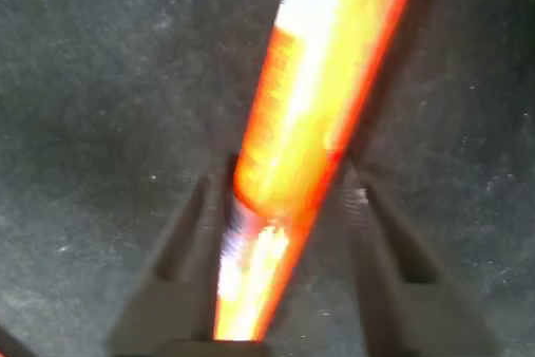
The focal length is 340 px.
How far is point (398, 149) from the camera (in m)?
0.111
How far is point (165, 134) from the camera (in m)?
0.117
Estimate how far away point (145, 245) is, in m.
0.146
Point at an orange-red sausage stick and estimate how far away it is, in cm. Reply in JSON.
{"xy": [332, 32], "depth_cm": 7.9}
